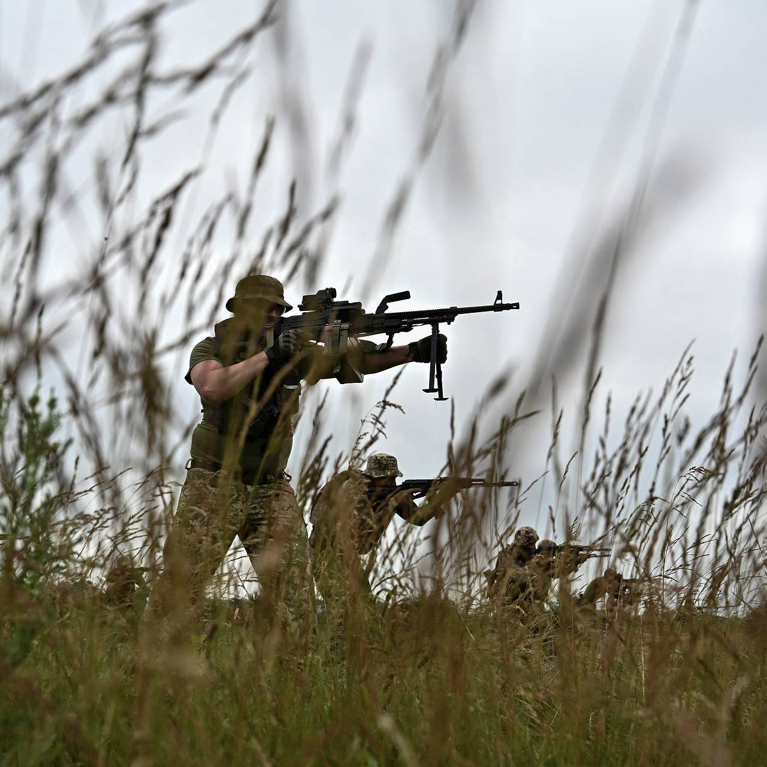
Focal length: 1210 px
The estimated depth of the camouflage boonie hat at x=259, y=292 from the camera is 184.3 in.
